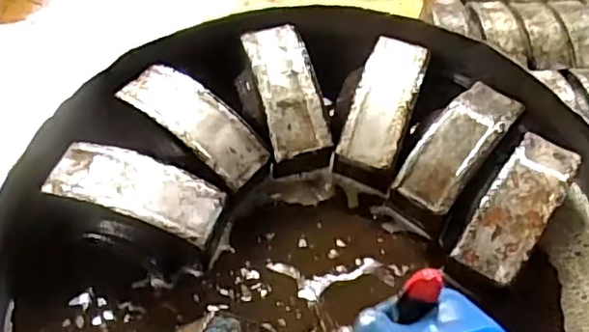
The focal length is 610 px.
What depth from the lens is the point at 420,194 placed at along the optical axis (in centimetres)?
58.4

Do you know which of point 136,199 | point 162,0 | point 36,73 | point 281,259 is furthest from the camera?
point 162,0

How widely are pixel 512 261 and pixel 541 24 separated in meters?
0.65

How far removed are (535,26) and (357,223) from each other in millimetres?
628

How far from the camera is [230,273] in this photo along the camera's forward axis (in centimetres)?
58.1

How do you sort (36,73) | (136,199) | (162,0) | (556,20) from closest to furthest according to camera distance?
(136,199)
(556,20)
(36,73)
(162,0)

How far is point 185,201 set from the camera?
54.8cm

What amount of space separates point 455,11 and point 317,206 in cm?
58.7

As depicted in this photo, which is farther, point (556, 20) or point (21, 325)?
point (556, 20)

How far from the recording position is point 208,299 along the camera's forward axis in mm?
563

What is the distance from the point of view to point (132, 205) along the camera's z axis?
528 millimetres

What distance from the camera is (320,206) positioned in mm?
620

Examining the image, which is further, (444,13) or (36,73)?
(36,73)

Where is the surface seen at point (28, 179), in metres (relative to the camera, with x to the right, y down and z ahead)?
(-0.245, 0.012, 0.557)

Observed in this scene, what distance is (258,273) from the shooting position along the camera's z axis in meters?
0.58

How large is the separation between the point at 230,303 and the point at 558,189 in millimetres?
321

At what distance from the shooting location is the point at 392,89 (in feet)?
2.03

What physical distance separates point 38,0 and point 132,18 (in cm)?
20.5

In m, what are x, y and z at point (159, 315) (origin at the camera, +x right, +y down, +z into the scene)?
(-0.123, 0.136, 0.553)

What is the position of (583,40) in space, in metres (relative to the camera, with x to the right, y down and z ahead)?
(0.493, -0.215, 1.032)

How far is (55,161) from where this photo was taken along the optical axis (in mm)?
572

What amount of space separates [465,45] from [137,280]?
0.43 m

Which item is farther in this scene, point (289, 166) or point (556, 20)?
point (556, 20)
